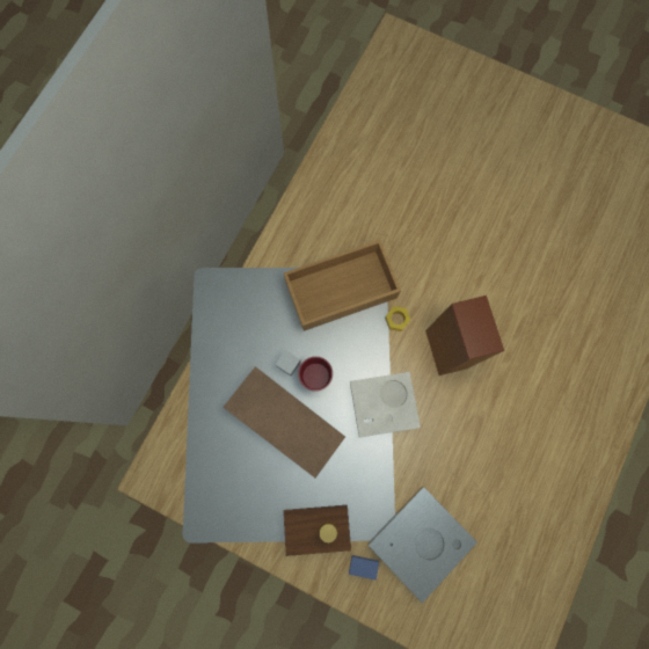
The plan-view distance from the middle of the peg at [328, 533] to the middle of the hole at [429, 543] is 6 inches.
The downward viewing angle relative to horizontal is 78 deg.
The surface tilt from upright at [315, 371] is 89 deg.
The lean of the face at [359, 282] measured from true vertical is 90 deg.
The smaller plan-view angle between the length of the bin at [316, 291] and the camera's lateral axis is 20 deg.
